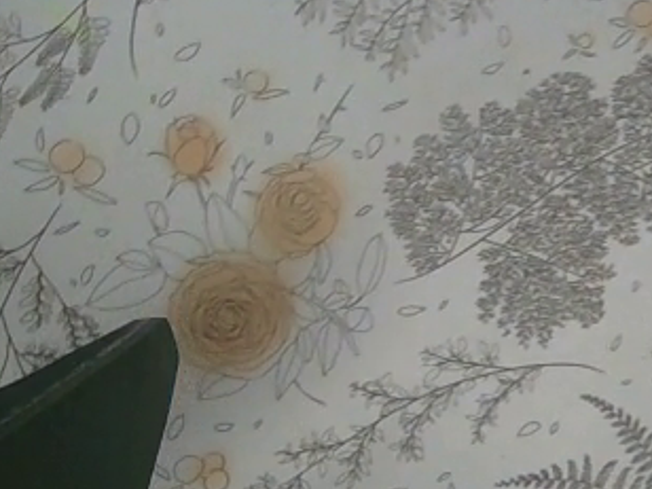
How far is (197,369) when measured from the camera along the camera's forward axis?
27.6 centimetres

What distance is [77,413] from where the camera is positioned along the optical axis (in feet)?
0.377

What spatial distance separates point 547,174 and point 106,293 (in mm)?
152

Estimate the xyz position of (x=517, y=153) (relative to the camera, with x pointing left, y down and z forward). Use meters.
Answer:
(-0.067, -0.032, 0.283)

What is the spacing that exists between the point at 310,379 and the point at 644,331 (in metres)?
0.120

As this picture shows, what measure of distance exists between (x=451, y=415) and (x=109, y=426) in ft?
0.580

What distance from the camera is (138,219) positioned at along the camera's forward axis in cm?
27.4

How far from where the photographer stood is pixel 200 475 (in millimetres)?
276

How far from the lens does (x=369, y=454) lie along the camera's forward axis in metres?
0.280

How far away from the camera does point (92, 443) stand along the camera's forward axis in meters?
0.120

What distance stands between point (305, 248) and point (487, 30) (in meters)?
0.098

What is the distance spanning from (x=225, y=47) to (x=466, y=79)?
0.267 ft

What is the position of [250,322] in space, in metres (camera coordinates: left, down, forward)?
(0.024, 0.026, 0.277)

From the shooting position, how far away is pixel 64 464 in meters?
0.111

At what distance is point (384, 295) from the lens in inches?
11.03

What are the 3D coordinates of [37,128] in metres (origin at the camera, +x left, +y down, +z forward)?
(0.090, -0.037, 0.272)

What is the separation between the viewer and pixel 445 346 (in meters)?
0.282

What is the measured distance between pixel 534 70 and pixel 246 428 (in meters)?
0.156
